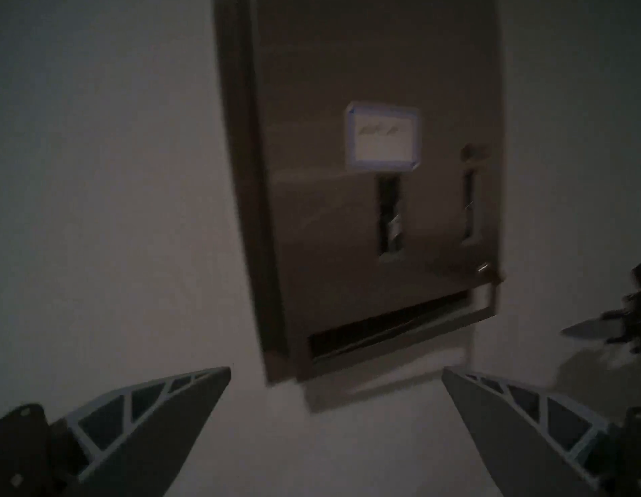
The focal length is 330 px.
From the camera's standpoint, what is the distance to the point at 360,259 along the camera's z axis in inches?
13.98

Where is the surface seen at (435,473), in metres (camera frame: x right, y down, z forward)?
(0.234, 0.457, 0.584)

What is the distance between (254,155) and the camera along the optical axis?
12.47 inches

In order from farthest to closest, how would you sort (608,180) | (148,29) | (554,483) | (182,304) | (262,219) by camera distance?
(608,180) > (262,219) > (182,304) > (148,29) > (554,483)

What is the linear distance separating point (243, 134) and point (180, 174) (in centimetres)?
7.0

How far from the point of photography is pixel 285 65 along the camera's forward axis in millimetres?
290

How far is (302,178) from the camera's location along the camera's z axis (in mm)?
311

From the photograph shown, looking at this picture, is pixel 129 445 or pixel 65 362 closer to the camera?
pixel 129 445

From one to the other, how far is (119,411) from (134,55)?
0.279m

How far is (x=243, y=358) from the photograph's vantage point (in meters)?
0.351

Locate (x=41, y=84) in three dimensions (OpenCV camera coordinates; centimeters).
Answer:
(-21.0, -12.7, 21.2)

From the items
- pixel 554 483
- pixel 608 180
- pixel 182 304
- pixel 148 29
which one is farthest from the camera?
pixel 608 180

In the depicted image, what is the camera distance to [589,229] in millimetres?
755

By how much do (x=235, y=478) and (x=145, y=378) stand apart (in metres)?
0.183

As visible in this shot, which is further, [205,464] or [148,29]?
[205,464]

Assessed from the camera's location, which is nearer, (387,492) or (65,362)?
(65,362)

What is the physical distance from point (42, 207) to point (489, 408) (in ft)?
1.059

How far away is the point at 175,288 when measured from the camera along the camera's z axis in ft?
1.006

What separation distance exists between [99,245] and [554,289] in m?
0.882

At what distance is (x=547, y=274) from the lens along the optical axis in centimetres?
68.4

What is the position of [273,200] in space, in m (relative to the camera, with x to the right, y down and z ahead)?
(-0.042, -0.044, 0.299)

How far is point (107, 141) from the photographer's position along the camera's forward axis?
25.3cm

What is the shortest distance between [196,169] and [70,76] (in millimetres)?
125
